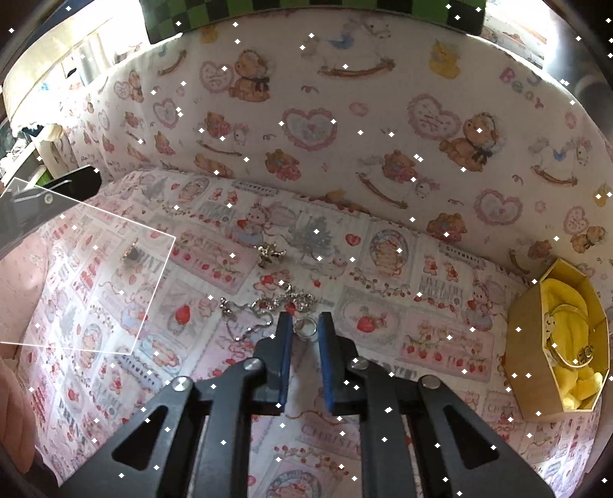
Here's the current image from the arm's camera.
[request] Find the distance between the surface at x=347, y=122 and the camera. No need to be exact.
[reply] 115 millimetres
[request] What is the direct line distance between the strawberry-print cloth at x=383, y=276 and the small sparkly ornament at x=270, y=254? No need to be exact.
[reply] 74 millimetres
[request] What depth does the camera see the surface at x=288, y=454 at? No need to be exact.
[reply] 89 millimetres
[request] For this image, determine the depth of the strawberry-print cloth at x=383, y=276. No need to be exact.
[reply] 143 millimetres
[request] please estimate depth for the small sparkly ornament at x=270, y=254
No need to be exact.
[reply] 153 millimetres
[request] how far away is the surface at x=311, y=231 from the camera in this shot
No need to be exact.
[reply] 162 millimetres
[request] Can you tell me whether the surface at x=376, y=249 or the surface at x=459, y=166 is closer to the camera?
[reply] the surface at x=459, y=166
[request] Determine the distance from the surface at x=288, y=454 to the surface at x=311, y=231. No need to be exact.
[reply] 141 millimetres
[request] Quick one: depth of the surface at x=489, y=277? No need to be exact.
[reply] 137 millimetres
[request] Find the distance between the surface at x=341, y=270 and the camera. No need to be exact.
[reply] 146 millimetres
